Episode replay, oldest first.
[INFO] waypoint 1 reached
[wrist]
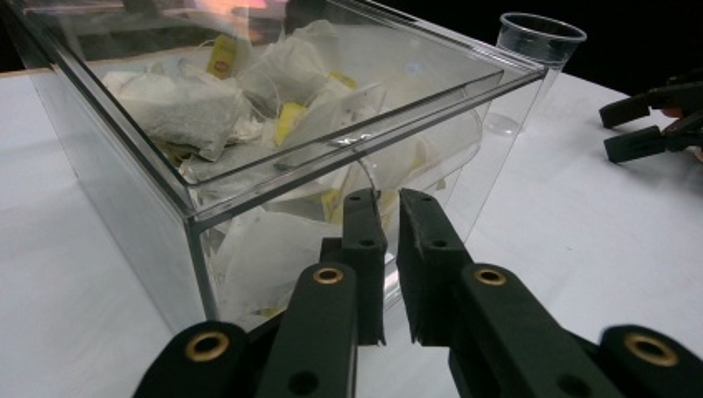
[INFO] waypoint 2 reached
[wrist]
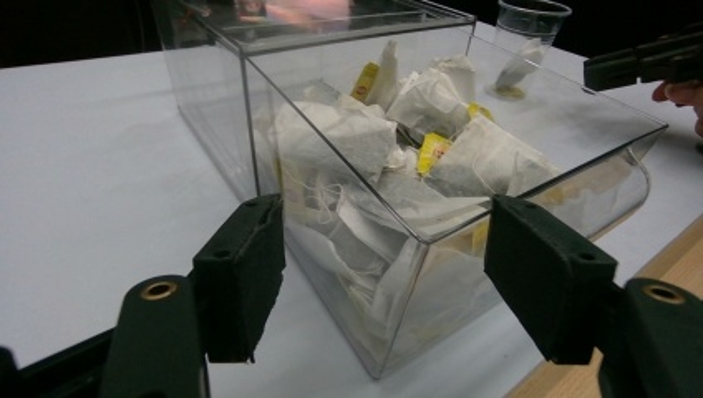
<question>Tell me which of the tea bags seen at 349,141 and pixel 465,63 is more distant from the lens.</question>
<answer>pixel 465,63</answer>
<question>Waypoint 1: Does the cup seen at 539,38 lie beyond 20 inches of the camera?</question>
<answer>no</answer>
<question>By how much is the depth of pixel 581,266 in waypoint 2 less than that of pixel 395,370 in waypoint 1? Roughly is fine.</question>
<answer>4 inches</answer>
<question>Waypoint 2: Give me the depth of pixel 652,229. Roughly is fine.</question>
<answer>10 inches</answer>
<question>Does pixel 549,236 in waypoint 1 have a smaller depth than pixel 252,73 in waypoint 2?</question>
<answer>no</answer>
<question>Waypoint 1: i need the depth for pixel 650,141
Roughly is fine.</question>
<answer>12 inches</answer>
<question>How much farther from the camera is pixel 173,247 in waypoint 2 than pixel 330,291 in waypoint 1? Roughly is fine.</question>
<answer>6 inches</answer>
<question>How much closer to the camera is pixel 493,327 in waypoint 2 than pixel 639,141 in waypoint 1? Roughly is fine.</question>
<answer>5 inches</answer>
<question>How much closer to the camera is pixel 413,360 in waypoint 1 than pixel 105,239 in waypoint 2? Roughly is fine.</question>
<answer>2 inches</answer>
